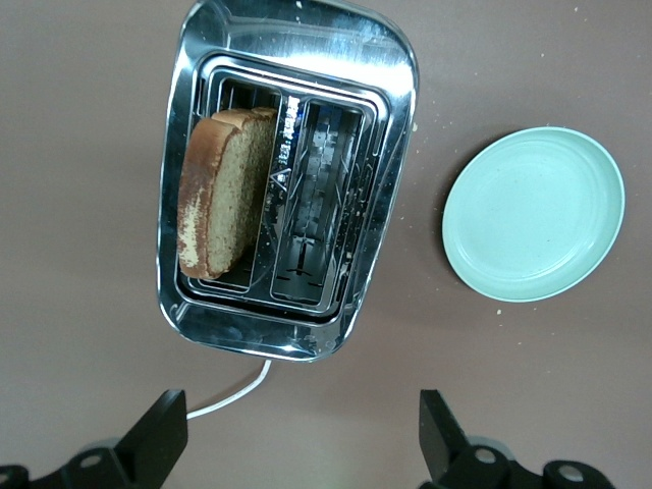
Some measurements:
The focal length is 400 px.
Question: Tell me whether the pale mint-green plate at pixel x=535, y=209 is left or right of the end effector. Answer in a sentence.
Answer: To reach the pale mint-green plate at pixel x=535, y=209, the hand has to go right.

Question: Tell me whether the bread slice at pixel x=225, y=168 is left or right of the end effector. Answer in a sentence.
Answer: To reach the bread slice at pixel x=225, y=168, the hand has to go left.

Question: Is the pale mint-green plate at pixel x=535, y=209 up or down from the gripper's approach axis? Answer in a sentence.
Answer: In the tool frame, pointing straight at the pale mint-green plate at pixel x=535, y=209 requires the gripper to move up.

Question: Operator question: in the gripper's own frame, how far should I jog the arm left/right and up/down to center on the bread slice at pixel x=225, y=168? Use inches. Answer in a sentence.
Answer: In the gripper's own frame, pointing the fingers straight at the bread slice at pixel x=225, y=168 calls for a shift of 1.9 in left and 4.0 in up.

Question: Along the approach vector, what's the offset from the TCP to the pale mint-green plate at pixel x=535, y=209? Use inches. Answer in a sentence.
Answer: The along-axis distance from the fingertips to the pale mint-green plate at pixel x=535, y=209 works out to 11.3 in.

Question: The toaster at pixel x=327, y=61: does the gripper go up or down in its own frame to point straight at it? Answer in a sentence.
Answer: For pointing at the toaster at pixel x=327, y=61, the required vertical shift in gripper coordinates is up.

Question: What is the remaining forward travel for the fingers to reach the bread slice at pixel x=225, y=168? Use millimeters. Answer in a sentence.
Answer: Depth-wise, along the approach, the bread slice at pixel x=225, y=168 lies in front of the fingers by 68 mm.

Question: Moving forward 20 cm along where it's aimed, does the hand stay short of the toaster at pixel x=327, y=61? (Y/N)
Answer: N

